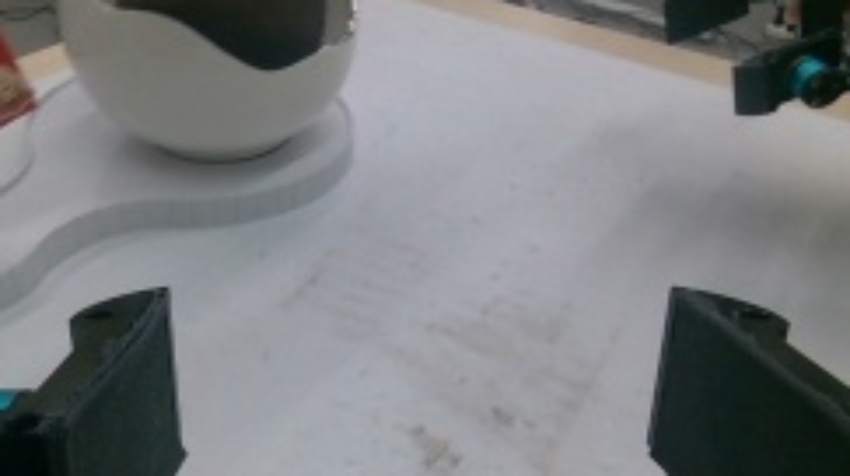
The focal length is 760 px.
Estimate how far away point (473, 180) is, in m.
0.395
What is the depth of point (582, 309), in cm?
31.9
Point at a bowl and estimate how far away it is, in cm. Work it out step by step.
Pixel: (208, 78)
Edges: (61, 36), (355, 36)
Apparent size = 355 - 61 = 294 px
Real size ≈ 12.7 cm
Depth = focal length * real size / apparent size = 760 * 12.7 / 294 = 32.8 cm
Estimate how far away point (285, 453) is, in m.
0.250
